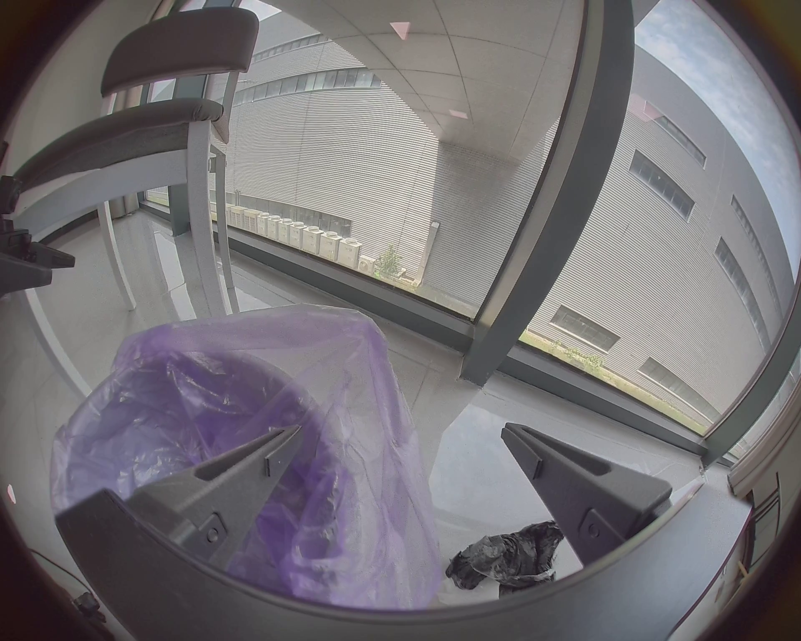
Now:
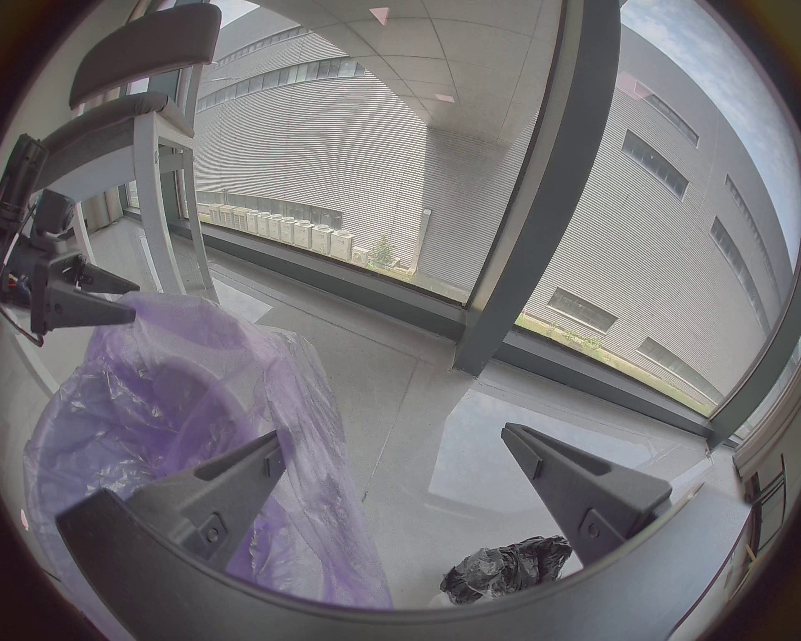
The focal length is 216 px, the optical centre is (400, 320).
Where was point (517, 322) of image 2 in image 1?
[521, 338]
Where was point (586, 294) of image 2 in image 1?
[588, 310]
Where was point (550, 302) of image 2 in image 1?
[553, 319]
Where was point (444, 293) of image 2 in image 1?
[451, 306]
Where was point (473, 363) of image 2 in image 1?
[478, 374]
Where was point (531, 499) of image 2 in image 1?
[530, 507]
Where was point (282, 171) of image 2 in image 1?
[294, 177]
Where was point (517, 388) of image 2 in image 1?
[518, 399]
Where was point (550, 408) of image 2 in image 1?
[550, 419]
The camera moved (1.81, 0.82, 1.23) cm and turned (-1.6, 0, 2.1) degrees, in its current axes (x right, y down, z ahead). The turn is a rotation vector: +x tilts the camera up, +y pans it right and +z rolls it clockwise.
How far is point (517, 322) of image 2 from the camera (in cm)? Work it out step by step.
In image 1: (521, 338)
Lens distortion: too large to triangulate
Depth ≈ 53.9 cm
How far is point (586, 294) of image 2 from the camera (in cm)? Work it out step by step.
In image 1: (588, 310)
Lens distortion: too large to triangulate
Depth ≈ 43.0 cm
